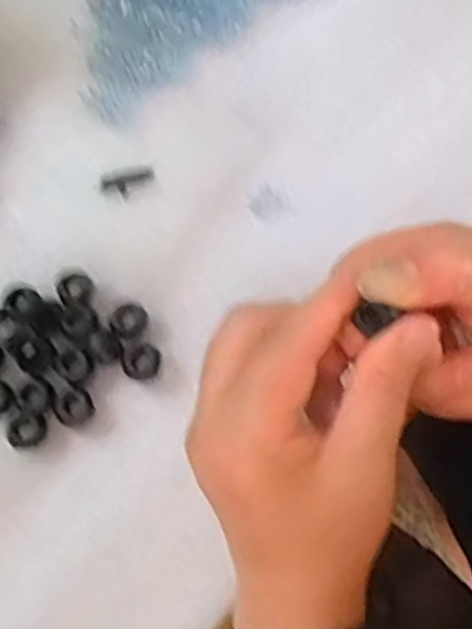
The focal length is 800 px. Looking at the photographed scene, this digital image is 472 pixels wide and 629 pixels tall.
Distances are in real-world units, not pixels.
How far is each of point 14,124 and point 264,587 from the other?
25.7 centimetres

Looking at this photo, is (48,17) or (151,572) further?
(48,17)

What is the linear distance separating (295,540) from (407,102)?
0.772ft

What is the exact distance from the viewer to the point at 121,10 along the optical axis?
1.367ft

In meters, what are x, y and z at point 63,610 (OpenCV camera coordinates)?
(-0.074, 0.128, 0.342)

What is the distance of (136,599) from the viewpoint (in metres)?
0.344

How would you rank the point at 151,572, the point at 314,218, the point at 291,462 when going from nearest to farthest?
the point at 291,462 → the point at 151,572 → the point at 314,218

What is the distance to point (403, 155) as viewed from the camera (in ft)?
1.305

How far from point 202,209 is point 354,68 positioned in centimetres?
11.1

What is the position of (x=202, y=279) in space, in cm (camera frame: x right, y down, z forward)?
(-1.6, -1.6, 38.2)

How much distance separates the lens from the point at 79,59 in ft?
1.359

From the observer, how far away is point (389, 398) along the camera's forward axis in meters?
0.286

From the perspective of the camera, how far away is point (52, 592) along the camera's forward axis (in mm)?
343

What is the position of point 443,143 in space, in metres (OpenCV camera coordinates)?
(0.104, -0.085, 0.400)

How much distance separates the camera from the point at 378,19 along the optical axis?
42.4 centimetres

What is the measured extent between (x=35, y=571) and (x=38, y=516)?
0.077 ft

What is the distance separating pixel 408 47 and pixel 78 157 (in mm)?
179

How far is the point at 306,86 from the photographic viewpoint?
41.1 cm

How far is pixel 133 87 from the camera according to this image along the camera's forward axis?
41.0cm

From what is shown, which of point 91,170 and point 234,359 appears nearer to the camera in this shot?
point 234,359

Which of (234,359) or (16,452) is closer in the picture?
(234,359)

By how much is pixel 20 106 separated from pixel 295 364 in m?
0.216

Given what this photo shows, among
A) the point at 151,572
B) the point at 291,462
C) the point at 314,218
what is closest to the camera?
the point at 291,462
